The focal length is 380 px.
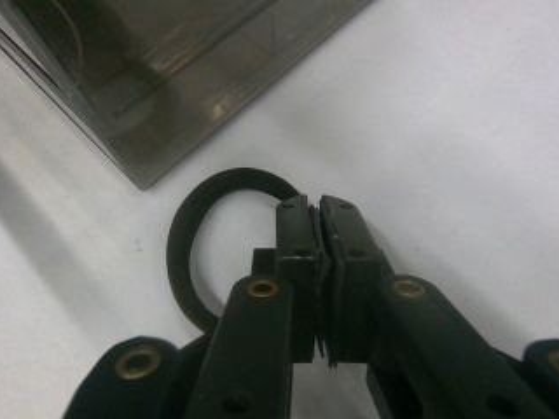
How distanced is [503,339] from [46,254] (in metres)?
0.14

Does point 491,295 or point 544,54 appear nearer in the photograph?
point 491,295

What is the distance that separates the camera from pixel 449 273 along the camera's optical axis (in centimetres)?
11.1

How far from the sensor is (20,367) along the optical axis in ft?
0.34

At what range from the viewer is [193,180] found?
0.12 metres

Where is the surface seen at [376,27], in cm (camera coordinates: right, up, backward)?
(3.7, 7.1, -14.6)

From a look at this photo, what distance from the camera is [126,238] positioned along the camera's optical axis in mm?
116

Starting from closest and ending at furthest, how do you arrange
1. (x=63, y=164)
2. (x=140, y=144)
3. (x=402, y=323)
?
(x=402, y=323)
(x=140, y=144)
(x=63, y=164)

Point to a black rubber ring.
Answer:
(194,254)

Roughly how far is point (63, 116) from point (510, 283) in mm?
156

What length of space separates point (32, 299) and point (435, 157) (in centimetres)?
13.2

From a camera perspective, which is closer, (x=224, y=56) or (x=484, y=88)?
(x=224, y=56)

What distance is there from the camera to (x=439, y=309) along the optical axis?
2.53 inches

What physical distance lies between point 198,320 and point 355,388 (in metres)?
0.05

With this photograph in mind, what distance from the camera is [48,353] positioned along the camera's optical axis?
10.4 centimetres

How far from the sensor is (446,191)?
12.1 cm

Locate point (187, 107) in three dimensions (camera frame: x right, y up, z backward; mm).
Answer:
(-26, 29, -109)

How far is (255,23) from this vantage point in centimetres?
10.6
